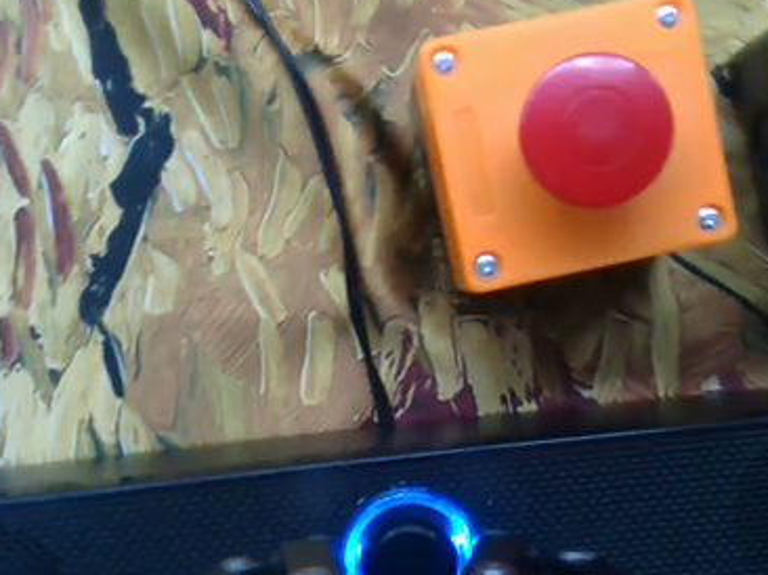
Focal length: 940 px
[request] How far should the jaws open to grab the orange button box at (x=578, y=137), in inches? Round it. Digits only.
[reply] 3
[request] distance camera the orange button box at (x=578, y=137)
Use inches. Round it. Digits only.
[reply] 9
